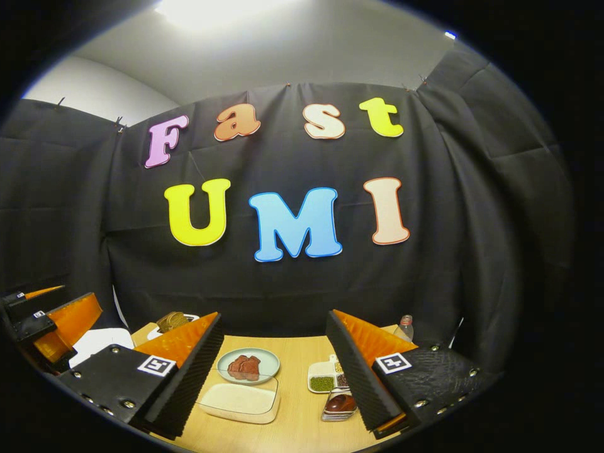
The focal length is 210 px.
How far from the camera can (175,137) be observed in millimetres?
773

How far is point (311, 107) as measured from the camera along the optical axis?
2.798 ft

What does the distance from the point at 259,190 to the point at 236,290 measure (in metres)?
0.478

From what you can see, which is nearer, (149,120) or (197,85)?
(149,120)

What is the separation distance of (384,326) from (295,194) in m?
0.765

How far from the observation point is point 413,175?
0.806 metres

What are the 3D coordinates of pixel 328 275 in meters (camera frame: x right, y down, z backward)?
(0.107, 0.217, -0.778)

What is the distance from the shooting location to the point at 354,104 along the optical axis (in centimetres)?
87.1

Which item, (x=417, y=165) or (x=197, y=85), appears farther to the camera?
(x=197, y=85)

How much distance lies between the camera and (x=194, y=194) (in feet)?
2.531

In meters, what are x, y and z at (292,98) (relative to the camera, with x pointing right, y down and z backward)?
(-0.020, -0.758, -0.863)

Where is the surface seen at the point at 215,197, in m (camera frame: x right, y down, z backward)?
(-0.355, -0.137, -0.778)

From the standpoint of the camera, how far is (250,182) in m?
0.799

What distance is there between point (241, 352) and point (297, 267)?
0.430 m

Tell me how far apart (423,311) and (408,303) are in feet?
0.309

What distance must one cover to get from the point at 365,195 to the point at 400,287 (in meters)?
0.469

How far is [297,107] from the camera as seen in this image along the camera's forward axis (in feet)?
2.804

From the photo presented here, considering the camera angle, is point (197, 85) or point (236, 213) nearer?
point (236, 213)

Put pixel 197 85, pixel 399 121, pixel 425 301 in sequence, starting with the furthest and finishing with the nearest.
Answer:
pixel 197 85 > pixel 399 121 > pixel 425 301

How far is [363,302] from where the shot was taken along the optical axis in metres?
0.763

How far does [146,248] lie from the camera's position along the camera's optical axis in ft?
2.409

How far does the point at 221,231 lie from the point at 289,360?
618 mm

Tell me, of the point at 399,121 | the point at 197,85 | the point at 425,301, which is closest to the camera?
the point at 425,301
